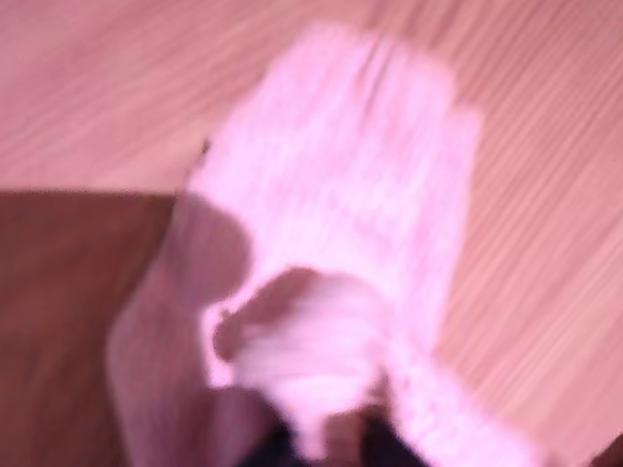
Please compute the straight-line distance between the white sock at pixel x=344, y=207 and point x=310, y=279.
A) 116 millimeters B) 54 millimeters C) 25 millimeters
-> C
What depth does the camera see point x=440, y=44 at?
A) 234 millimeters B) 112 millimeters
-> A
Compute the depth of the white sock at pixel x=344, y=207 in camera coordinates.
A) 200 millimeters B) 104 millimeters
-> A
